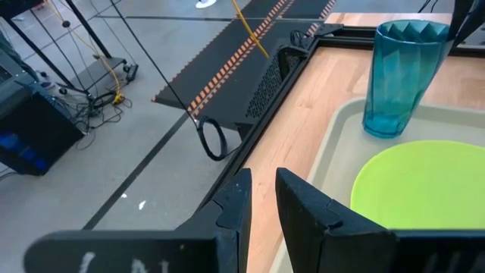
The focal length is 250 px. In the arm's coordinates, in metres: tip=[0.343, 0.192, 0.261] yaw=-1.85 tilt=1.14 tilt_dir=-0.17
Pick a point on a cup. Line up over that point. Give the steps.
Cup: at (411, 45)
Where the gripper would land: below the image
Offset right in the image ≈ 0.173 m
Offset up in the image ≈ 0.216 m
Image right, in the arm's axes = (cos(yaw), sin(yaw)) = (cos(-1.85), sin(-1.85)) = (-0.276, -0.961)
Image up, in the arm's axes = (-sin(yaw), cos(yaw)) = (0.961, -0.276)
Move = offset right × image right + offset up × image up = 0.173 × (-0.276, -0.961) + 0.216 × (0.961, -0.276) = (0.160, -0.226) m
Target = tip + move = (0.343, 0.192) + (0.160, -0.226) = (0.503, -0.034) m
Length of the move = √(0.160² + (-0.226)²) = 0.277 m
Lined up to begin with (within 0.02 m)? 0.277 ≥ 0.02, so no
